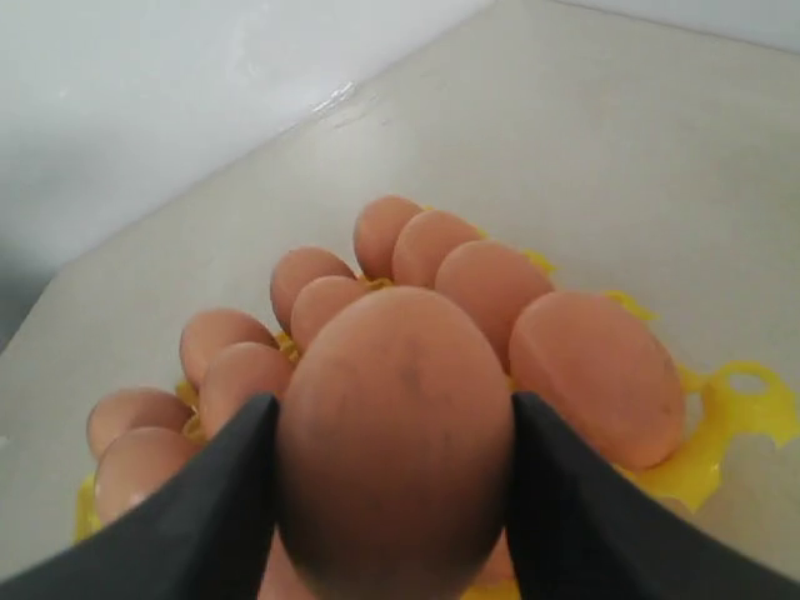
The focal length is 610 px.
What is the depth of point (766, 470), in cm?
18.6
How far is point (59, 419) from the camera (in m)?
0.448
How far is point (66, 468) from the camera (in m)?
0.388
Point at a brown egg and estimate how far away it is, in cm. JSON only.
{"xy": [395, 440], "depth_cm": 9.3}
